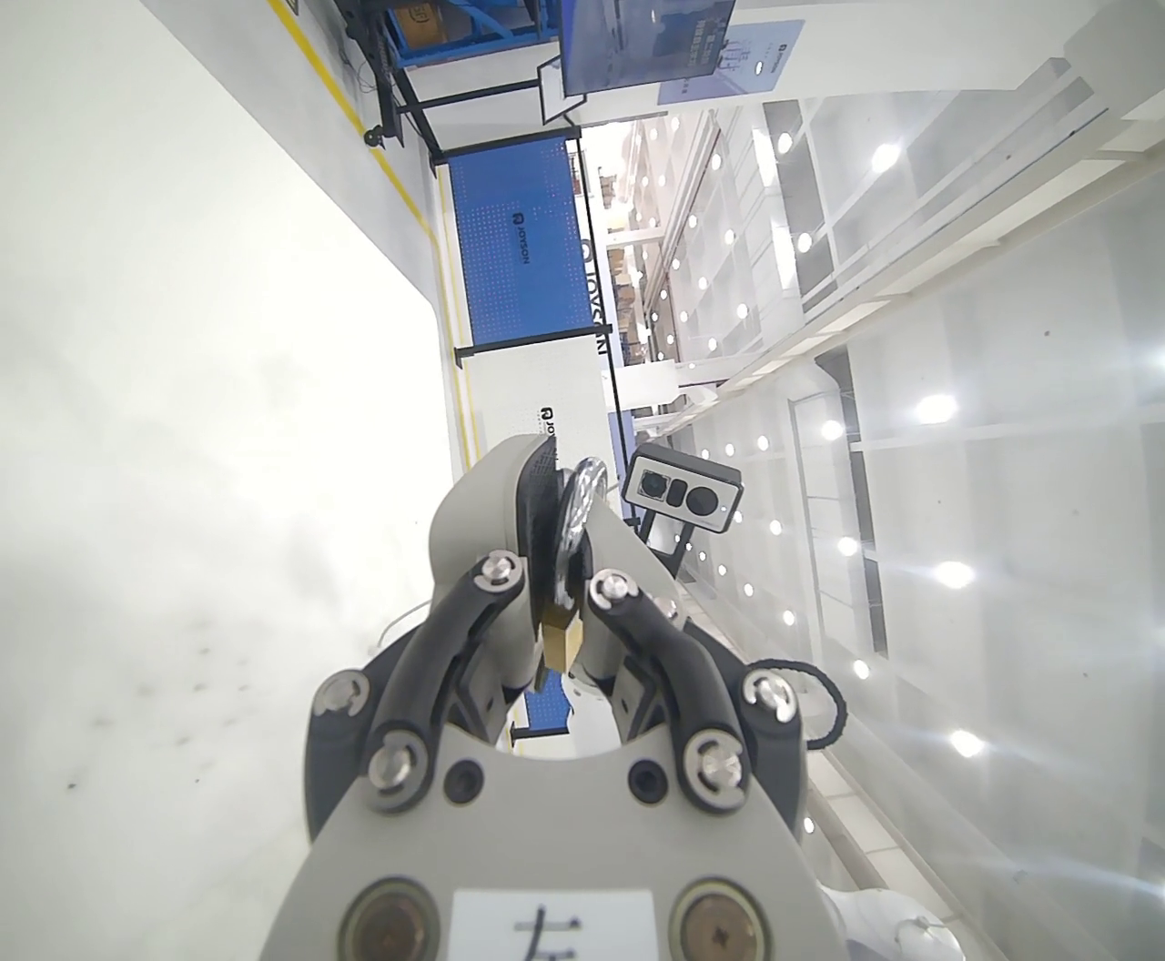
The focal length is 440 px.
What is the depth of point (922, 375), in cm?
516.9
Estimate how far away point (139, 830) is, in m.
0.167
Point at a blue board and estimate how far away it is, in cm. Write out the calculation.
Pixel: (515, 211)
Endpoints: (506, 146), (533, 335)
Size in the image = √((533 − 506)² + (335 − 146)²) = 191 px
Real size ≈ 129.3 cm
Distance = focal length × real size ÷ size in the image = 440 × 129.3 ÷ 191 = 297.9 cm
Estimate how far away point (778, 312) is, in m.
6.867
